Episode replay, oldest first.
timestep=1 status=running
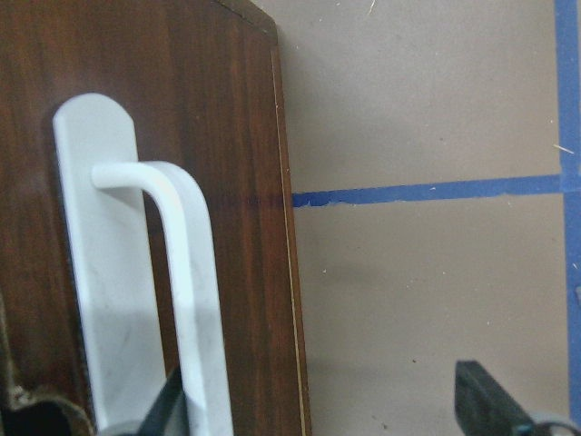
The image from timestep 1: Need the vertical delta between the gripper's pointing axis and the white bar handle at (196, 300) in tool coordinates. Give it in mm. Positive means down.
-39
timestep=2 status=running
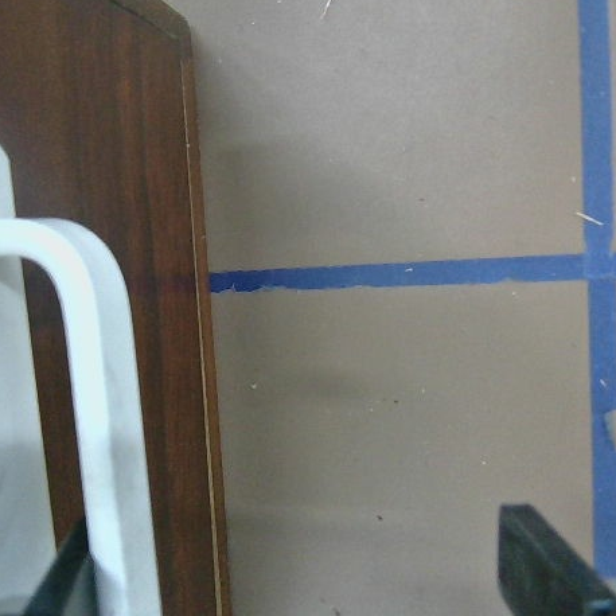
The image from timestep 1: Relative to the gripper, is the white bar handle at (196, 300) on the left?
yep
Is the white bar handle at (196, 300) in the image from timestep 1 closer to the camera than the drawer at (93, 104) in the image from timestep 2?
yep
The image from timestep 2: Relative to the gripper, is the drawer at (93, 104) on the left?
yep
